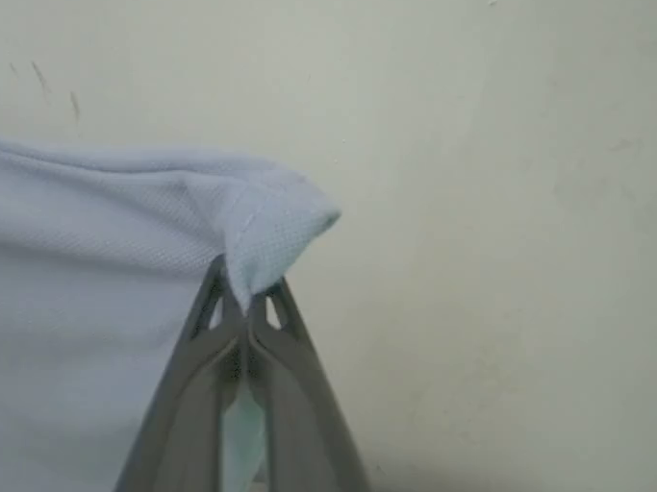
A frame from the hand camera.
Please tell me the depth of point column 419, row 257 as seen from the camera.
approx. 0.316 meters
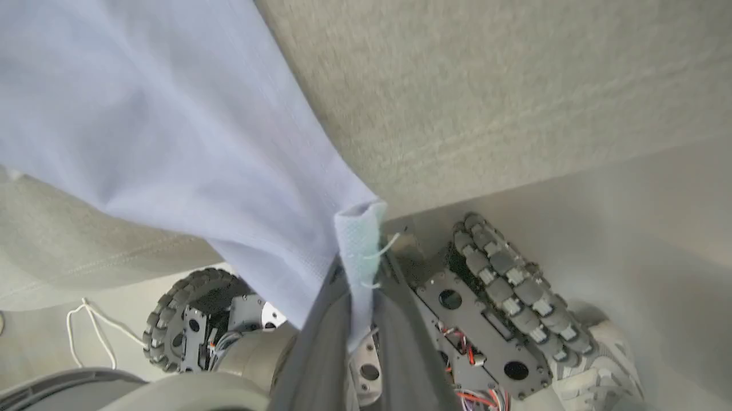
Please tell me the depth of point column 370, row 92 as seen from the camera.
approx. 0.115 meters
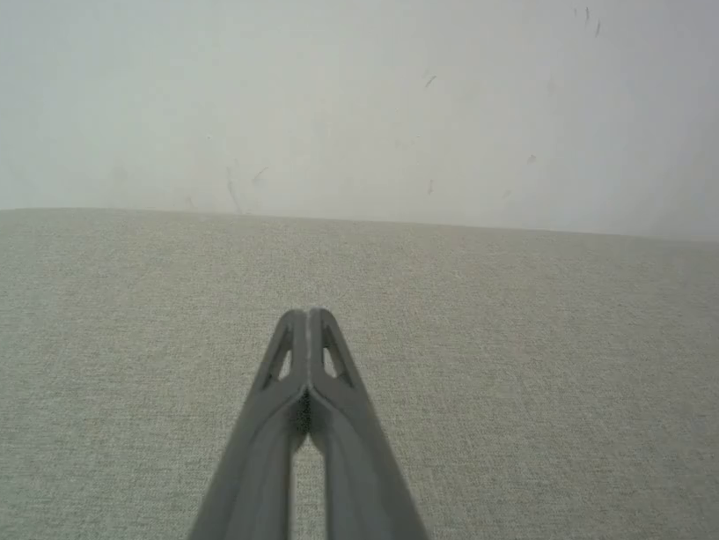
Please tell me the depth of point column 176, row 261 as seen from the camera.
approx. 0.335 meters
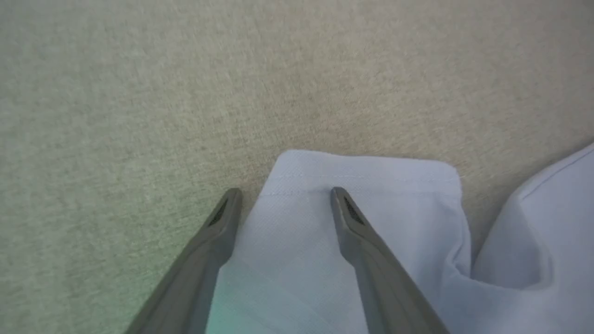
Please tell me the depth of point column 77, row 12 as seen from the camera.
approx. 0.119 meters
